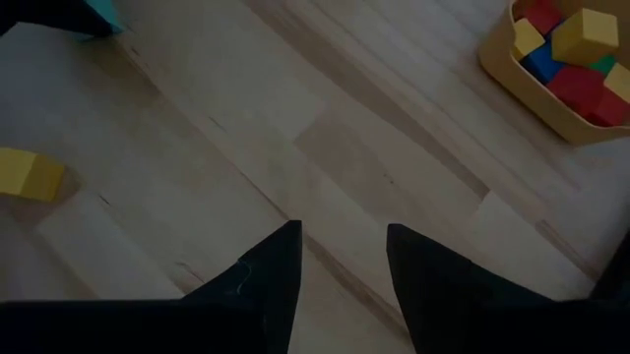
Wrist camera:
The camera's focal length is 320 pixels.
### For alignment with the yellow block at 31,173, what lateral step should the arm take?
[1] 7.9 inches right
[2] 7.9 inches left
[2] 7.9 inches left

### For alignment with the blue block at 538,63, what lateral step should the arm take?
[1] 7.0 inches right
[2] 7.0 inches left
[1] 7.0 inches right

### For alignment with the red block at 547,18, what lateral step should the arm take?
[1] 7.7 inches right
[2] 7.7 inches left
[1] 7.7 inches right

### Question for the scene: gripper goes 20 inches ahead in its facing direction — is the red block at 547,18 still beyond it?
[1] Yes
[2] No
[2] No

### What's the remaining forward stroke to the blue block at 538,63?
[1] 3.7 inches
[2] 15.9 inches
[3] 7.7 inches
[3] 7.7 inches

### Tell me whether the jaws would still fall short of the yellow block at 31,173 once pushed 2 inches along their axis.
[1] Yes
[2] No
[1] Yes

